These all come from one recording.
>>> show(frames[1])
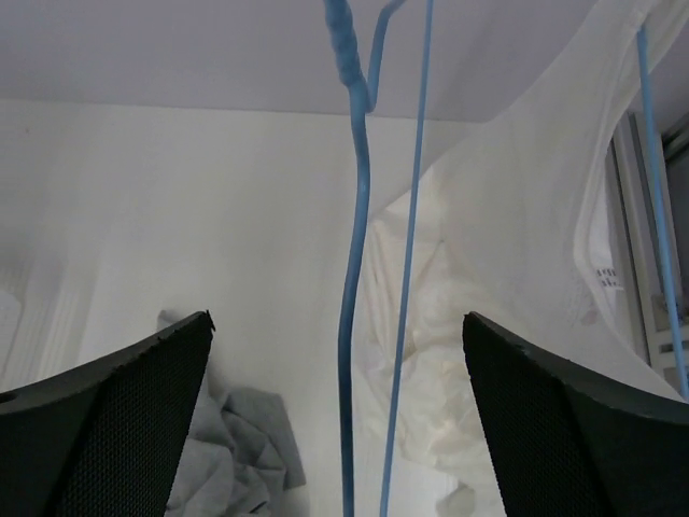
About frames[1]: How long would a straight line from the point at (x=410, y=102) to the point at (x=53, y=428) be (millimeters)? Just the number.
577
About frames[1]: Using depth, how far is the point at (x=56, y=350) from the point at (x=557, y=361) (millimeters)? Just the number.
604
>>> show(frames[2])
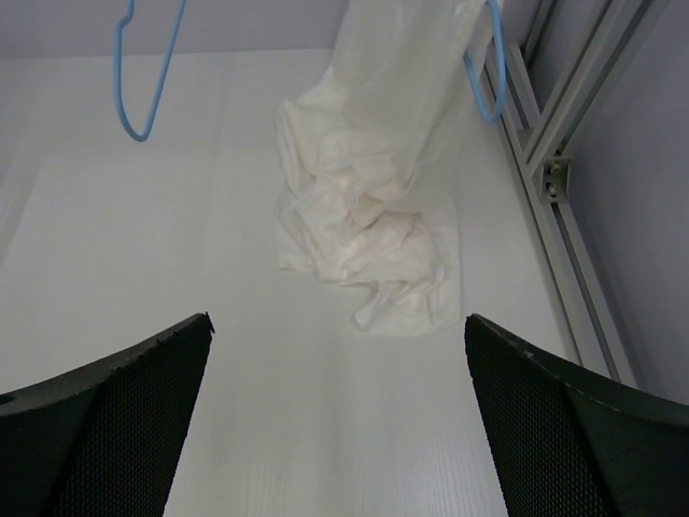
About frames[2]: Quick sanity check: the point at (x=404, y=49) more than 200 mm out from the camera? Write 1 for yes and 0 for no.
1
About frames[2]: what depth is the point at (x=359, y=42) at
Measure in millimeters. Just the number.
526
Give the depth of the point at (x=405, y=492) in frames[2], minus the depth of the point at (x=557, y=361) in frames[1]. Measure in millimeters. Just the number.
298
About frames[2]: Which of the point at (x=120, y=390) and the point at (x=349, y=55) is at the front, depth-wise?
point at (x=120, y=390)
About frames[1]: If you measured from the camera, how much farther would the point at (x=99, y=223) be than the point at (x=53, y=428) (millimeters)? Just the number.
512
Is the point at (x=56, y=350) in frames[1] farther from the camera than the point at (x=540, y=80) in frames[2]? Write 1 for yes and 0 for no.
0
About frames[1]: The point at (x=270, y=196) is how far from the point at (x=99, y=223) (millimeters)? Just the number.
242
